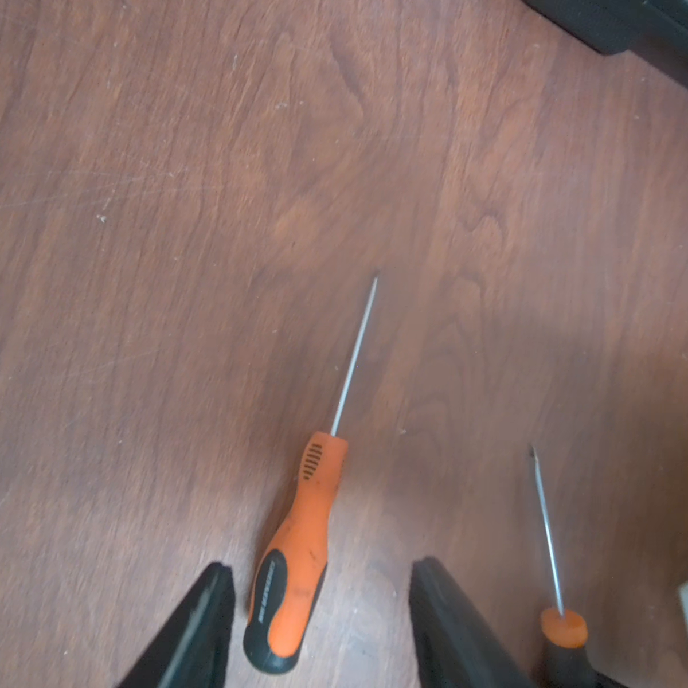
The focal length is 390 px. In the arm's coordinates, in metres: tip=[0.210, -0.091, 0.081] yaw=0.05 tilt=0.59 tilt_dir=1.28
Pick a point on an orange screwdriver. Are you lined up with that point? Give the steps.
Orange screwdriver: at (311, 512)
Where the gripper would land: (294, 503)
Gap right in the picture ≈ 0.006 m
Gap up in the picture ≈ -0.002 m
Picture right, in the arm's axes = (cos(yaw), sin(yaw)) = (cos(0.05), sin(0.05)) = (0.999, 0.050)
Picture up, in the arm's axes = (-sin(yaw), cos(yaw)) = (-0.050, 0.999)
Move = gap right × picture right + gap up × picture up = 0.006 × (0.999, 0.050) + (-0.002) × (-0.050, 0.999) = (0.006, -0.002) m
Goal = tip + move = (0.210, -0.091) + (0.006, -0.002) = (0.216, -0.093) m
Length of the move = √(0.006² + (-0.002)²) = 0.006 m
Lined up (within 0.02 m)? 0.006 < 0.02, so yes
